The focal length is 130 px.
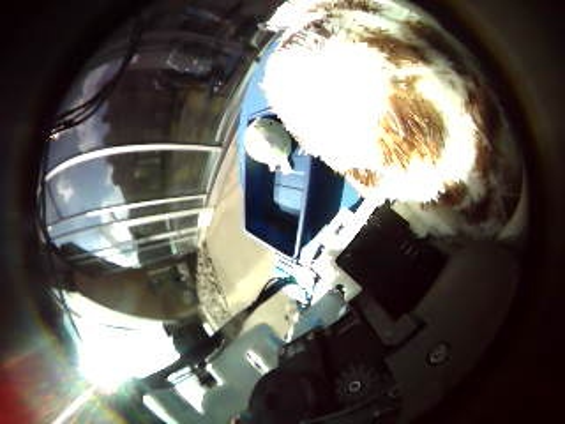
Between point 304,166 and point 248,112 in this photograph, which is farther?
point 248,112

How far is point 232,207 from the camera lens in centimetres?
226.5

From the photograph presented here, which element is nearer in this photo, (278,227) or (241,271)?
(278,227)

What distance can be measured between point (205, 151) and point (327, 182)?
2.00 meters

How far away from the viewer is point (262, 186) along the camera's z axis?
475 millimetres

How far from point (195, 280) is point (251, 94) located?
683.8 cm

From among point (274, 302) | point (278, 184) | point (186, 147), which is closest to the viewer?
point (278, 184)

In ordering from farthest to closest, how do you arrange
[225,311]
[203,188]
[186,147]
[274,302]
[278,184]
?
[225,311] > [203,188] > [274,302] > [186,147] > [278,184]

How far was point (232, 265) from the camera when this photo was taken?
2.79 m

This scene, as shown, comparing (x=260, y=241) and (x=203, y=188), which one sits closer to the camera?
(x=260, y=241)

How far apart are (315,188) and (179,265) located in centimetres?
611.1

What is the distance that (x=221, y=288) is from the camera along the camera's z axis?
3820 mm

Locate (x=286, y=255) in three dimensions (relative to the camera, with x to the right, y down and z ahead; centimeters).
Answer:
(1.5, 12.3, 35.0)

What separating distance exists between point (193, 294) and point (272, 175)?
24.059ft

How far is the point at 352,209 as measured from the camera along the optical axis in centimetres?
30.9

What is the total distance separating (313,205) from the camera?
357mm

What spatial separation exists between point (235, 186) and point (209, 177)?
1.917 ft

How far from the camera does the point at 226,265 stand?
3.01 metres

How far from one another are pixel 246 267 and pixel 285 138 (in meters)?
2.46

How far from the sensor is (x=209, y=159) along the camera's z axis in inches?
73.80

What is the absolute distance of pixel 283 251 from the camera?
36.5 centimetres

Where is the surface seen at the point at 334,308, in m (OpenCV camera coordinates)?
(0.179, 0.332, 0.367)

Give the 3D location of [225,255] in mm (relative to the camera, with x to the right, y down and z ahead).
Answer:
(-1323, 1082, 2936)
